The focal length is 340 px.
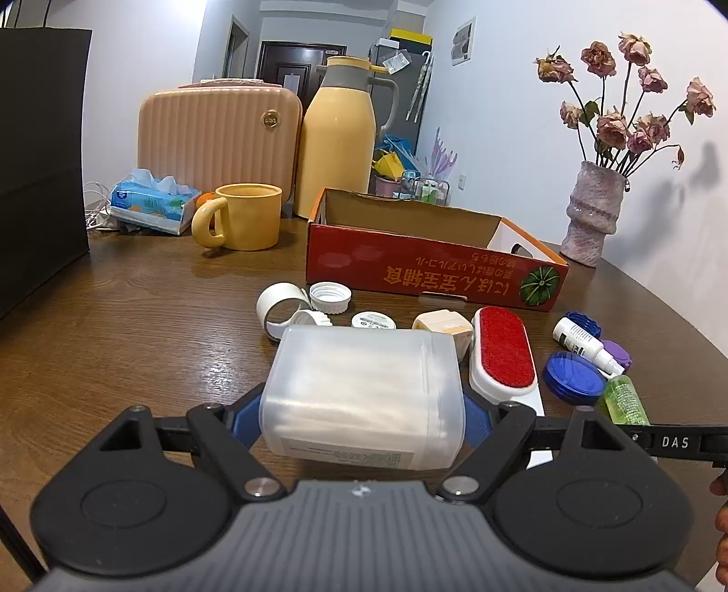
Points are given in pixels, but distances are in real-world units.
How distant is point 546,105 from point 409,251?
4.175ft

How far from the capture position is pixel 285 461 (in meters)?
0.174

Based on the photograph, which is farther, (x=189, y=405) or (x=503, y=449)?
(x=189, y=405)

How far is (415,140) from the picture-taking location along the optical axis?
2860 mm

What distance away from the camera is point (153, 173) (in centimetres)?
49.5

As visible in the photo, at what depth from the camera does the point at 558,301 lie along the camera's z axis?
451mm

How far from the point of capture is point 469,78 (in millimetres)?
1772

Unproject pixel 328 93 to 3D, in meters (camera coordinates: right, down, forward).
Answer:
(-0.059, -0.364, 0.506)

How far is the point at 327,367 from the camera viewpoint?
133mm

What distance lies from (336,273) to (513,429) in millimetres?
299

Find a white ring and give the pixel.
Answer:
[280, 308]

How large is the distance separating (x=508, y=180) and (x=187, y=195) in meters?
1.422

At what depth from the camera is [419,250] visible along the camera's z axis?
0.354 meters

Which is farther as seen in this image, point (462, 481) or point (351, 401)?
point (351, 401)

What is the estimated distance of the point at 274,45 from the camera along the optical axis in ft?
11.561

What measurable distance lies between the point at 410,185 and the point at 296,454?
2197 mm

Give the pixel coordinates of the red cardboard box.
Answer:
(432,269)

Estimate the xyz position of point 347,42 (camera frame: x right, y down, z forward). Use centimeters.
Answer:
(-20.0, -349.9, 355.9)

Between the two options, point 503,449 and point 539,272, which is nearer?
point 503,449
